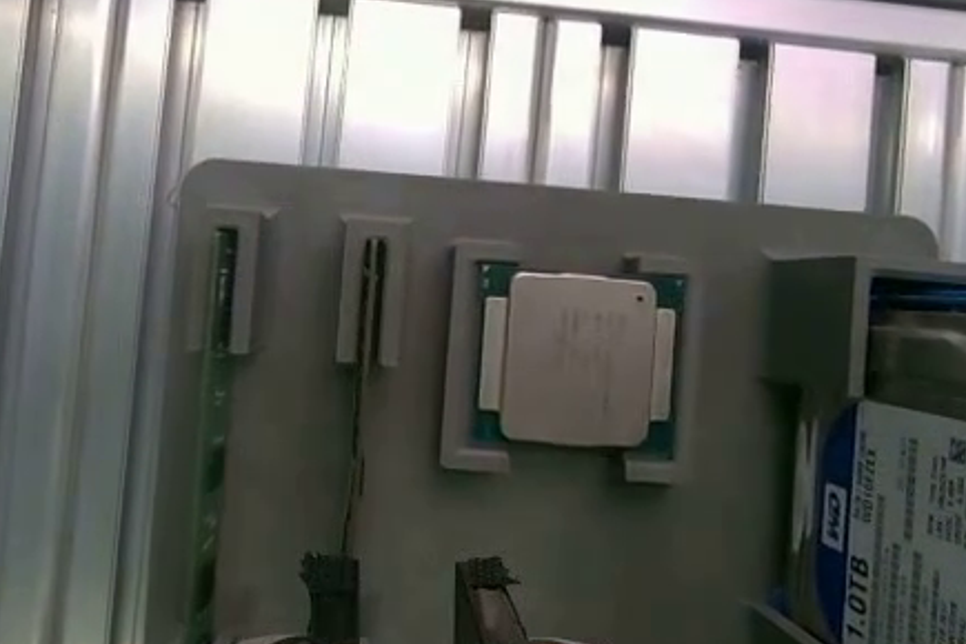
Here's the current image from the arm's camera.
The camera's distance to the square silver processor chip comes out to 22 cm.
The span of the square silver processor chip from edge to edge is 4 cm.
